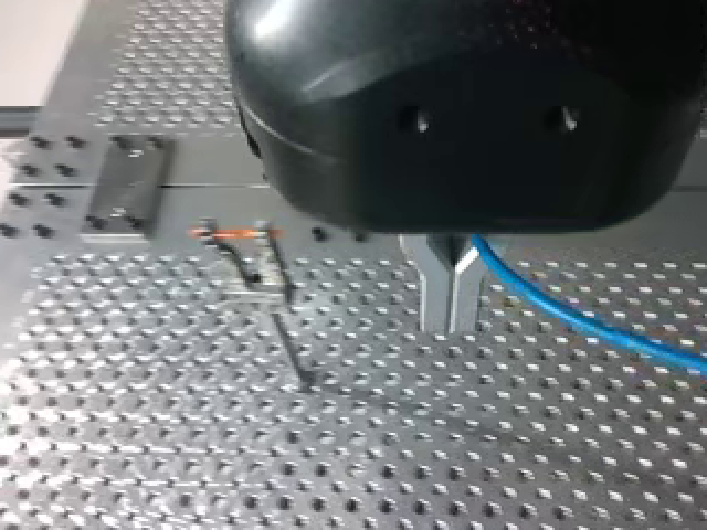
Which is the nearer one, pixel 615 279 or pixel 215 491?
pixel 215 491

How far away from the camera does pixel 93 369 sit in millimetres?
461

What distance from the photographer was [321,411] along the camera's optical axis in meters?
0.43

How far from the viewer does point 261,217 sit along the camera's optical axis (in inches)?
20.36

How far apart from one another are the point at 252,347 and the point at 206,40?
1.063 feet

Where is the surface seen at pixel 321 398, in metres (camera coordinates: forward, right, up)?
(0.431, -0.021, -0.086)

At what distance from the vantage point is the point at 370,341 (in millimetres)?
449

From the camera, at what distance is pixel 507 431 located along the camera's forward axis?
1.326ft

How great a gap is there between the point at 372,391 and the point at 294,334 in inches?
2.73

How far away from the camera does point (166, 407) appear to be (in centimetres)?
44.0

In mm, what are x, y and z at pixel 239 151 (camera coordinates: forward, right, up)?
(556, -92, 92)

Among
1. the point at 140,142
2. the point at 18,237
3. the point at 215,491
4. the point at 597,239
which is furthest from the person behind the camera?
the point at 140,142

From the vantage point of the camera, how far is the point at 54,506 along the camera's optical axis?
0.41 meters

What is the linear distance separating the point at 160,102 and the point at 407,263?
0.893 ft

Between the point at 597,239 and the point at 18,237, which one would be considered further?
the point at 18,237

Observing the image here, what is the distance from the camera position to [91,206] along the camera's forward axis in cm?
53.2

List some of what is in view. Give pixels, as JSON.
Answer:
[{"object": "cable", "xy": [639, 341]}, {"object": "clip post", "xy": [255, 266]}]

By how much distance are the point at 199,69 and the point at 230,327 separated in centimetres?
26.8
